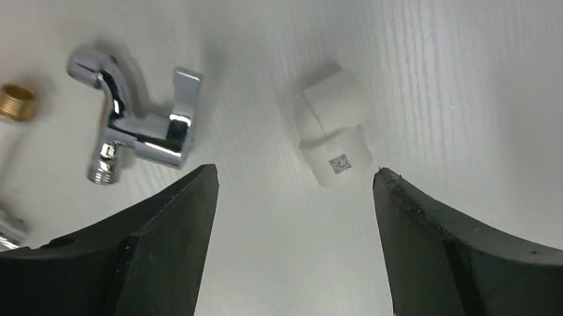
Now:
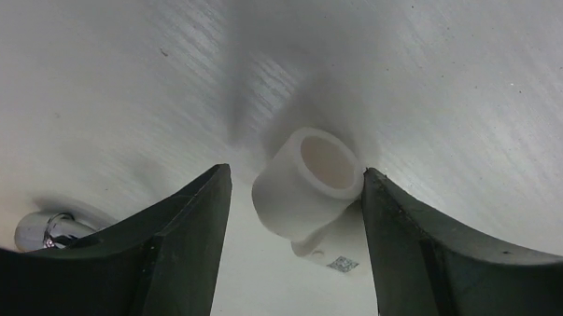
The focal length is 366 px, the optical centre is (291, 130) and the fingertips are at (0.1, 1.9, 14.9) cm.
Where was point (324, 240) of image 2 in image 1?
[340, 135]
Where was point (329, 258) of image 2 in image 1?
[335, 153]
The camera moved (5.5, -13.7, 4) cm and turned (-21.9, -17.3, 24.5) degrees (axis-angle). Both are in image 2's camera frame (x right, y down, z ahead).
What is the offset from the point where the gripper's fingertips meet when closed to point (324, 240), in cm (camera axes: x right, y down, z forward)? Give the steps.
Same point in image 1: (340, 135)
Lens distortion: small
With the camera's turn undone = (340, 135) rotated by (21.9, 17.3, -24.5) degrees = (432, -67)
Parallax in y = -67 − 240 = -307 px
Pixels from centre = -67 − 130 = -197 px
Depth = (focal length × move down − pixels from centre × move ahead) / parallax = (366 × (-13.7) − (-197) × 4) / (-307) = (-5014.2 − (-788)) / (-307) = -4226.2 / (-307) = 13.8 cm
Right of the camera = (x − centre x) × depth / focal length = (324 − 291) × 13.8 / 366 = 1.2 cm
Down from the camera = (y − centre y) × depth / focal length = (240 − 130) × 13.8 / 366 = 4.1 cm
From the fingertips = (right, down, depth) − fingertips = (1.2, 4.1, 13.8) − (0.1, 1.9, 14.9) = (1.1, 2.2, -1.1) cm
Is that point where the fingertips would close? yes
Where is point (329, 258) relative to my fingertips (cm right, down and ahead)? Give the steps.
Same point in image 1: (335, 153)
Lens distortion: small
With the camera's turn undone = (335, 153) rotated by (21.9, 17.3, -24.5) degrees = (434, -43)
Parallax in y = -43 − 258 = -301 px
Pixels from centre = -43 − 130 = -173 px
Depth = (focal length × move down − pixels from centre × move ahead) / parallax = (366 × (-13.7) − (-173) × 4) / (-301) = (-5014.2 − (-692)) / (-301) = -4322.2 / (-301) = 14.4 cm
Right of the camera = (x − centre x) × depth / focal length = (329 − 291) × 14.4 / 366 = 1.5 cm
Down from the camera = (y − centre y) × depth / focal length = (258 − 130) × 14.4 / 366 = 5.0 cm
From the fingertips = (right, down, depth) − fingertips = (1.5, 5.0, 14.4) − (0.1, 1.9, 14.9) = (1.4, 3.1, -0.5) cm
Is that point where the fingertips would close? maybe
